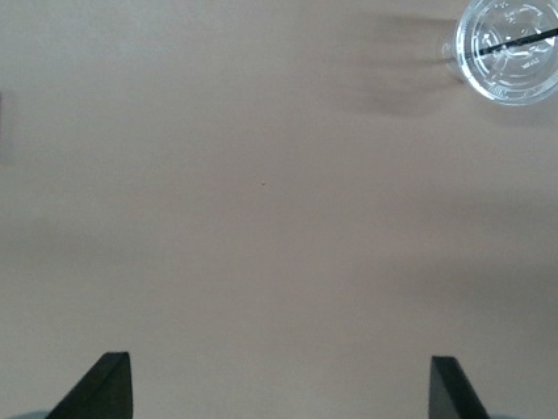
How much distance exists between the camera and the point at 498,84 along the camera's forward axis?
0.386 metres

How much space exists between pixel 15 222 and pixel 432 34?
20.27 inches

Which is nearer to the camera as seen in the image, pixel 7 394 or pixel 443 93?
pixel 443 93

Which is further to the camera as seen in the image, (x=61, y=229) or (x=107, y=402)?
(x=61, y=229)

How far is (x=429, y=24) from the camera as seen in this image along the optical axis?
0.508 meters

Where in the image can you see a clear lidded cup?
[519,40]

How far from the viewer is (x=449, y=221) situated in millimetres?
558

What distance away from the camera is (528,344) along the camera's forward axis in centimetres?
58.5

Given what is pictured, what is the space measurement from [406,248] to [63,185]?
0.396 m

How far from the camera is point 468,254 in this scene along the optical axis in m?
0.565

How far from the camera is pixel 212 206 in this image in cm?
58.3

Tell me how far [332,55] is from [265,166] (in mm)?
139

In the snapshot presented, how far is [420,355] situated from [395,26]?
1.241 ft

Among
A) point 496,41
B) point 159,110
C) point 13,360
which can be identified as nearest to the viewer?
point 496,41

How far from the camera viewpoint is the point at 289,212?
575 millimetres

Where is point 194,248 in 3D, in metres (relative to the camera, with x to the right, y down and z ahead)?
(-0.096, 0.045, 0.598)

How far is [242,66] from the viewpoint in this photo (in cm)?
54.0

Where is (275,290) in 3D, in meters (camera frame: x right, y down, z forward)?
(-0.004, 0.095, 0.601)
